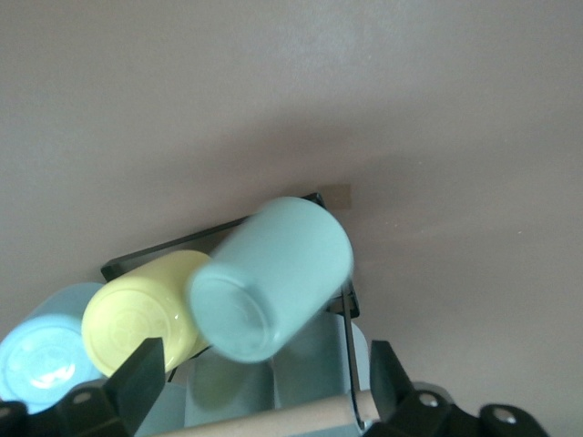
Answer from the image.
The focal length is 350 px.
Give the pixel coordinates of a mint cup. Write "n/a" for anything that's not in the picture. (269,279)
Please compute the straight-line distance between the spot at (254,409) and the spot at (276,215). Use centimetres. 13.8
